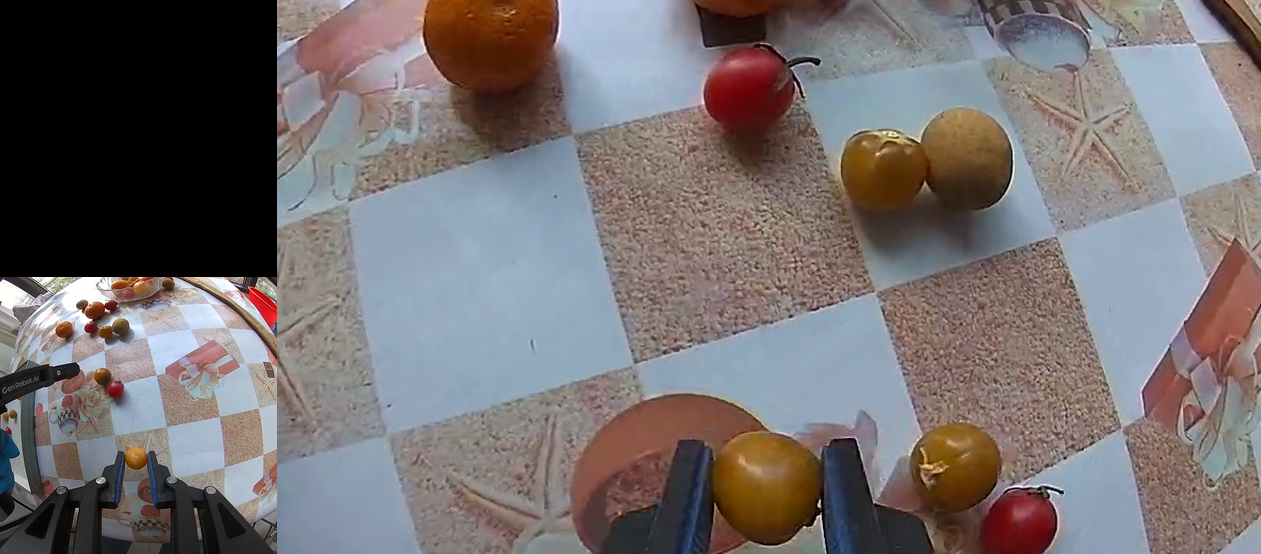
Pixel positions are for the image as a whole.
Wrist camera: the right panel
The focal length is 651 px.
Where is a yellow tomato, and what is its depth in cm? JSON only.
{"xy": [764, 486], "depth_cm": 11.0}
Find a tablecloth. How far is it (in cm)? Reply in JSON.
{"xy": [658, 247], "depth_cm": 16.1}
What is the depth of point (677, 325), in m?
0.158
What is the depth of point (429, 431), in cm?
13.9
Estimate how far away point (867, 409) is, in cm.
16.2
